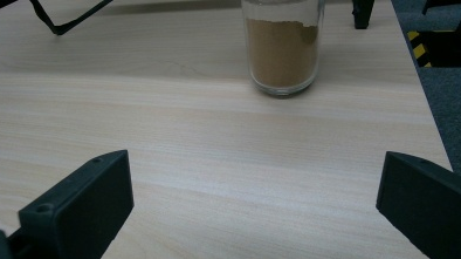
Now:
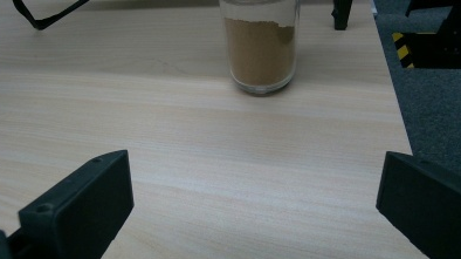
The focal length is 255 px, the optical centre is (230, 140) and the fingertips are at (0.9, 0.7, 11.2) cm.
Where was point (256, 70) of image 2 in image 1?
[278, 72]
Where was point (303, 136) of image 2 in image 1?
[328, 139]
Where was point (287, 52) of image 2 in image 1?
[310, 52]
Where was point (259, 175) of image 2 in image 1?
[283, 179]
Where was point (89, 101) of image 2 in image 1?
[109, 104]
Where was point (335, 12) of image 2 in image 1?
[356, 11]
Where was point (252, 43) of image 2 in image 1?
[275, 44]
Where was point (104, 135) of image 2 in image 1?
[125, 138]
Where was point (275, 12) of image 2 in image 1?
[299, 11]
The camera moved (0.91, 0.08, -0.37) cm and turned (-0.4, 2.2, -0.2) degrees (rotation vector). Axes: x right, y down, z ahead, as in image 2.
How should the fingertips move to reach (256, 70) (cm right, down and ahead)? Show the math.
In image 1: (278, 72)
Lens distortion: small
With the camera's turn undone = (278, 72) rotated by (0.4, -2.2, 0.2) degrees = (268, 71)
Parallax in x = 268 - 256 = 12 px
Pixels from centre = 268 - 230 = 38 px
Depth = (focal length * move right - pixels from centre * move ahead) / parallax = (255 * 0.91 - 38 * (-0.37)) / 12 = (232.05 - (-14.06)) / 12 = 246.11 / 12 = 20.5 cm
Right of the camera = (x - centre x) * depth / focal length = (256 - 230) * 20.5 / 255 = 2.1 cm
Down from the camera = (y - centre y) * depth / focal length = (70 - 140) * 20.5 / 255 = -5.6 cm
From the fingertips = (right, down, depth) - fingertips = (2.1, -5.6, 20.5) - (0.9, 0.7, 11.2) = (1.2, -6.3, 9.3) cm
Between the fingers? no
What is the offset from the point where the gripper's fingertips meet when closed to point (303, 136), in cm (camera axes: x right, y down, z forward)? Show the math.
In image 1: (328, 139)
Lens distortion: small
With the camera's turn undone = (328, 139) rotated by (0.4, -2.2, 0.2) degrees = (317, 138)
Parallax in x = 317 - 303 = 14 px
Pixels from centre = 317 - 230 = 87 px
Depth = (focal length * move right - pixels from centre * move ahead) / parallax = (255 * 0.91 - 87 * (-0.37)) / 14 = (232.05 - (-32.19)) / 14 = 264.24 / 14 = 18.9 cm
Right of the camera = (x - centre x) * depth / focal length = (303 - 230) * 18.9 / 255 = 5.4 cm
Down from the camera = (y - centre y) * depth / focal length = (136 - 140) * 18.9 / 255 = -0.3 cm
From the fingertips = (right, down, depth) - fingertips = (5.4, -0.3, 18.9) - (0.9, 0.7, 11.2) = (4.5, -1.0, 7.7) cm
Between the fingers? no
